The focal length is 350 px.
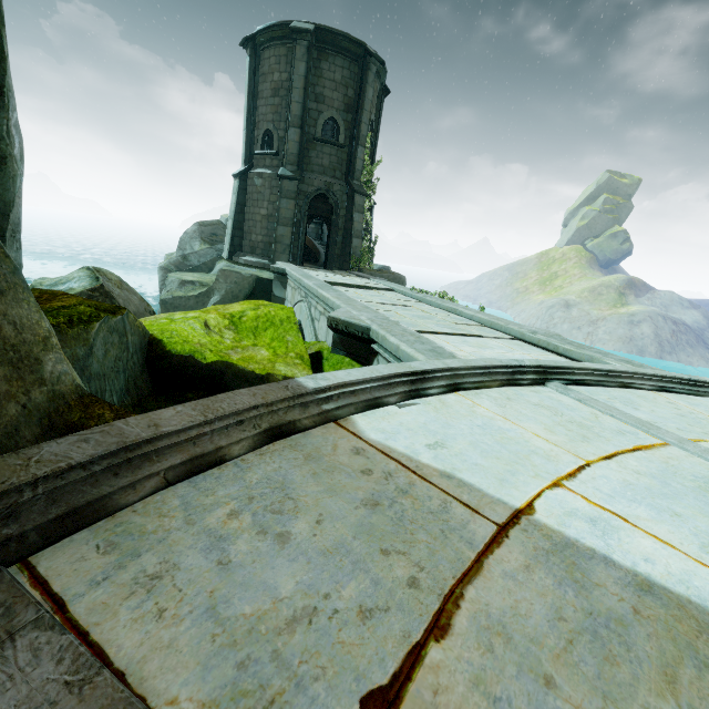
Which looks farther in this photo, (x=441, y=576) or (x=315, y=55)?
(x=315, y=55)

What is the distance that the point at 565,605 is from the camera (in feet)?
4.55

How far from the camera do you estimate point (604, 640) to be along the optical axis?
4.17 ft

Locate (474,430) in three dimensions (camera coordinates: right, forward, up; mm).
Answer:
(934, 2756, -590)

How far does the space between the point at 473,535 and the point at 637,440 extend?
2.31m

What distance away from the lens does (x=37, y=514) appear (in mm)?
1341

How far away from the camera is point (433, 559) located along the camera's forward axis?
150 centimetres

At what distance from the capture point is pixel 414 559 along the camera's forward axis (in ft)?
4.88

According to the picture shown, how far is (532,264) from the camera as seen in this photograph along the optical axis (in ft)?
213

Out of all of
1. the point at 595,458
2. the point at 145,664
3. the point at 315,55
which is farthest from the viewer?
the point at 315,55

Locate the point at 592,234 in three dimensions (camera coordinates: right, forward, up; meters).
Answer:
(41.85, 62.44, 21.17)

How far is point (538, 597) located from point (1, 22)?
555 centimetres

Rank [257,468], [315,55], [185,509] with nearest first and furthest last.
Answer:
[185,509], [257,468], [315,55]

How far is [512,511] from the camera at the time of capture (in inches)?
74.3

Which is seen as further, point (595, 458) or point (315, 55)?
point (315, 55)

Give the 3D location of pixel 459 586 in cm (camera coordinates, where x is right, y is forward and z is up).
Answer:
(41, 140, -91)

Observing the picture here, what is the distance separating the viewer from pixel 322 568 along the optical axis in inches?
54.5

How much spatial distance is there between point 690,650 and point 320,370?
491cm

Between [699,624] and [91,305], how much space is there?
4.77 m

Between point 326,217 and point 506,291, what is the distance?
5330 centimetres

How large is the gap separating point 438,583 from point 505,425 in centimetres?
180

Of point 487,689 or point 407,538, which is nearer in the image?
point 487,689

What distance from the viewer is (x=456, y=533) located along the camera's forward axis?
1.67m
